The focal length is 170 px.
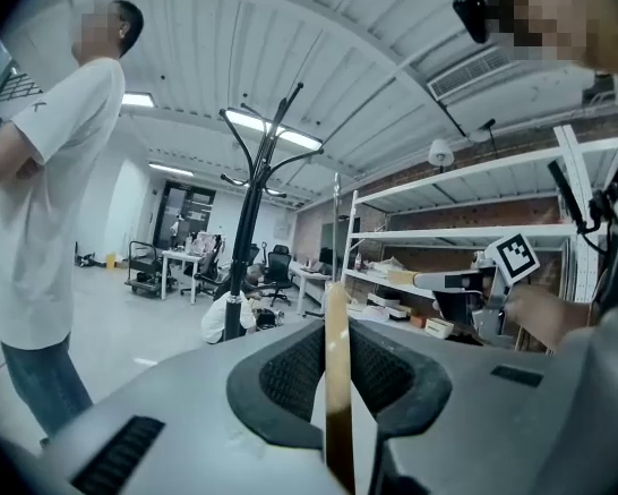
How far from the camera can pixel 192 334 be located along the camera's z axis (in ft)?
5.68

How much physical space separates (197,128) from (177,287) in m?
2.90

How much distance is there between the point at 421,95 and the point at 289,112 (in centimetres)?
161.0

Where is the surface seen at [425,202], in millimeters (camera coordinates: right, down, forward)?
(1198, -469, 1499)

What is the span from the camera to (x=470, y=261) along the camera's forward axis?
3.856 ft

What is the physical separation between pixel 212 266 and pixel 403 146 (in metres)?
3.70

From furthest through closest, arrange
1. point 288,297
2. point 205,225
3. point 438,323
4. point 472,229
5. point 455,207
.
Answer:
point 205,225, point 288,297, point 455,207, point 438,323, point 472,229

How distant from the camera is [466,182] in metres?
0.92

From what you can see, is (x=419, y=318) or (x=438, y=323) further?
(x=419, y=318)

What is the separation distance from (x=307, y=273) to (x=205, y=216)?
4.20 metres

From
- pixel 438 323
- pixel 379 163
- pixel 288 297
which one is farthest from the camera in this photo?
pixel 288 297

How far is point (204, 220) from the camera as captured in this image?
5228 mm

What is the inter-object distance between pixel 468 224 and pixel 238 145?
3.77 metres

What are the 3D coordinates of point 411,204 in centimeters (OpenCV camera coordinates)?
(113.7, -47.9, 166.7)

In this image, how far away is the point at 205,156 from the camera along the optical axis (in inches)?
138.82

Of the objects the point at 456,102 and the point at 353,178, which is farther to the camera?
the point at 353,178

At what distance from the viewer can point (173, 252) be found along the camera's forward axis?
2.53 m

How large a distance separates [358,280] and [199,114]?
366.5cm

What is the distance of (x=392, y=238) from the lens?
1.42m

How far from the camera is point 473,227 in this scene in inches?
45.81

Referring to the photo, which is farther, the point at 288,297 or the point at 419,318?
the point at 288,297

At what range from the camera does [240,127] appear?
7.395 ft

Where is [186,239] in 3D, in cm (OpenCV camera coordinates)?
(-222.4, -12.3, 279.4)
